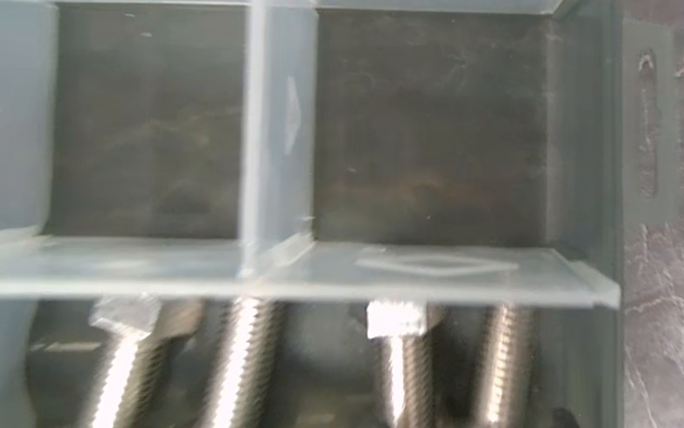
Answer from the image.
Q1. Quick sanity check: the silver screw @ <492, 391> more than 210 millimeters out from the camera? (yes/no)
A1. no

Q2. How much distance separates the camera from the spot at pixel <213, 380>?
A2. ~167 millimeters

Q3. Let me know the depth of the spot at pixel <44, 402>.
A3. ~188 millimeters

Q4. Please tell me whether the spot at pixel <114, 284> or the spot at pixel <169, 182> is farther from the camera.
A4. the spot at pixel <169, 182>

